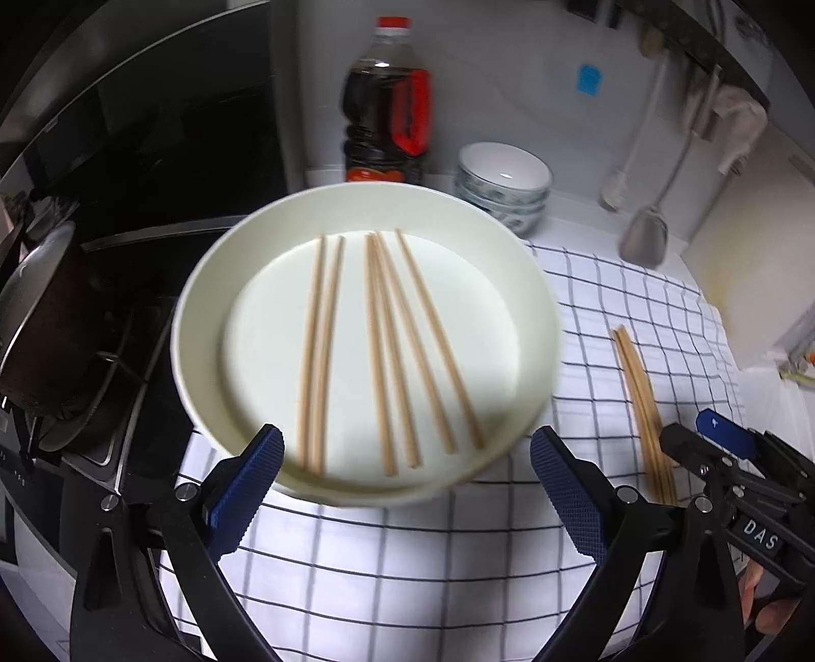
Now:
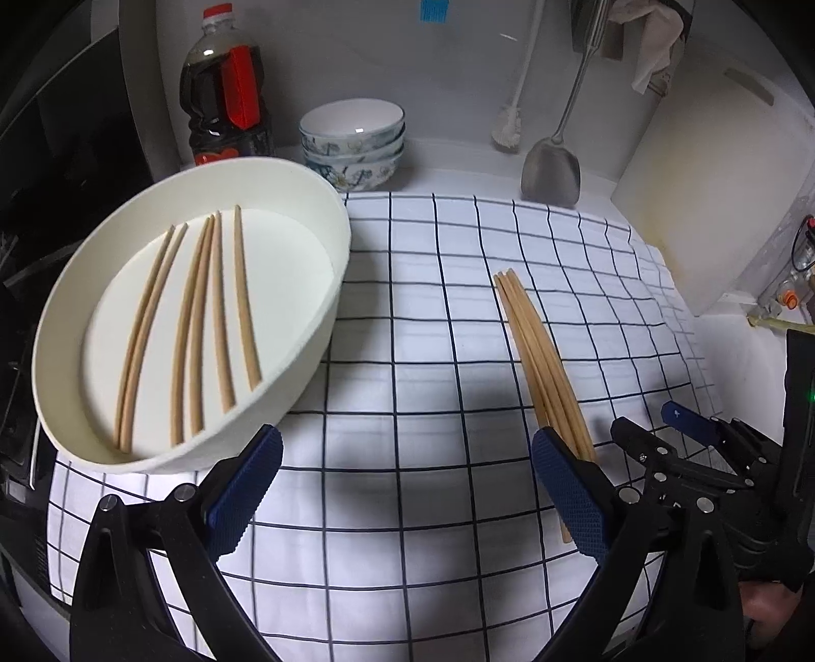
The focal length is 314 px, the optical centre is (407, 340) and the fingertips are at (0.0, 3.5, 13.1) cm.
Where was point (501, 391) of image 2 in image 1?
[620, 424]
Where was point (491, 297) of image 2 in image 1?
[610, 347]
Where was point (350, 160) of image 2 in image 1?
[508, 209]
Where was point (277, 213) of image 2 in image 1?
[444, 247]
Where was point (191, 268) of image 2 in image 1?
[368, 286]
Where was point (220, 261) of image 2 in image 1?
[398, 284]
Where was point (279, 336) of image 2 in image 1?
[478, 369]
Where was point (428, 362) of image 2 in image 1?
[574, 398]
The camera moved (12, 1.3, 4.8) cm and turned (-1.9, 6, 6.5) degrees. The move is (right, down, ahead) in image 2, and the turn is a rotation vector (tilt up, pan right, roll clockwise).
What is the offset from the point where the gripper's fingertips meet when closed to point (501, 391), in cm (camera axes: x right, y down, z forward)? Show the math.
In image 1: (620, 424)
Lens distortion: too large to triangulate
Depth by eye: about 22.6 cm
Right of the camera: about 7.1 cm
Down from the camera: about 3.8 cm
Offset = (right, down, depth) - fingertips = (7.1, 3.8, 22.6) - (0.0, 3.5, 13.1) = (7.1, 0.3, 9.5) cm
Between the fingers? no
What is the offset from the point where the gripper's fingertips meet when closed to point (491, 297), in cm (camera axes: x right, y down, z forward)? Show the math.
In image 1: (610, 347)
Lens distortion: too large to triangulate
Depth by eye: about 27.4 cm
Right of the camera: about 7.6 cm
Down from the camera: about -3.9 cm
Offset = (right, down, depth) - fingertips = (7.6, -3.9, 27.4) - (0.0, 3.5, 13.1) = (7.6, -7.4, 14.3) cm
Between the fingers? no
